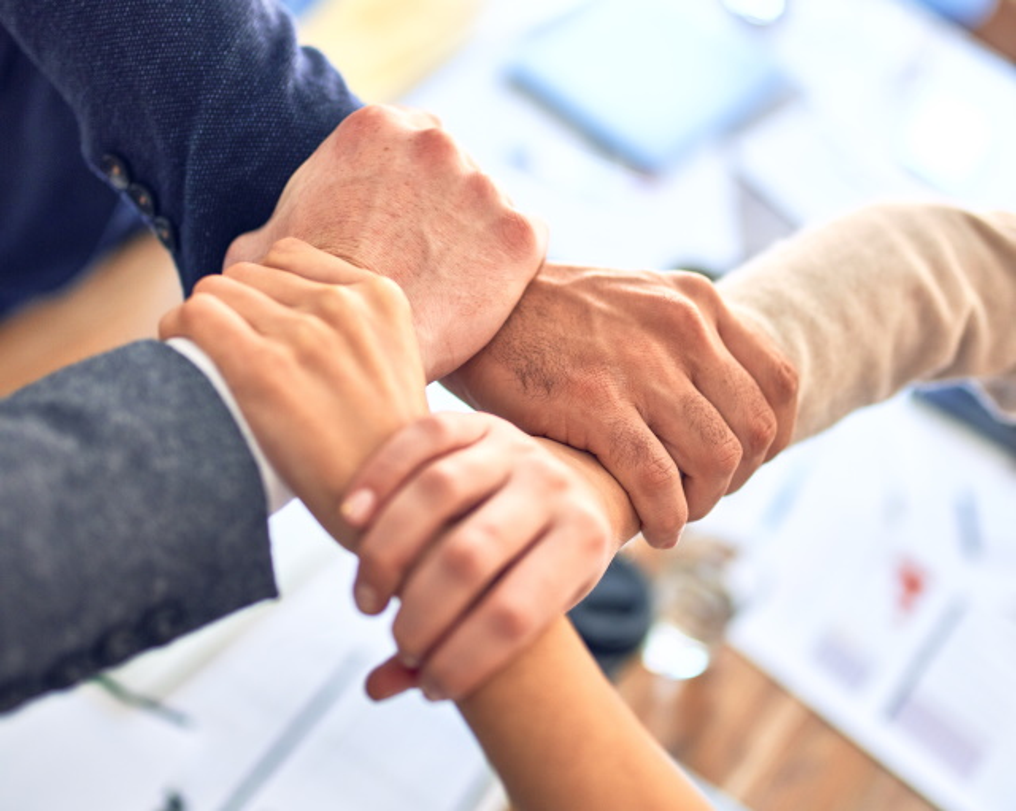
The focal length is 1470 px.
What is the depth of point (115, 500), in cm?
55.8
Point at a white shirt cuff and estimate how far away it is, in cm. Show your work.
Pixel: (259, 456)
Opposite edges: (186, 338), (286, 503)
Size in the image = √((286 − 186)² + (503 − 338)²) = 193 px
True size ≈ 8.0 cm
Distance from the camera = focal length × true size / size in the image = 1470 × 8.0 / 193 = 60.9 cm
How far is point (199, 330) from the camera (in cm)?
61.5
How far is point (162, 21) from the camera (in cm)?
73.8
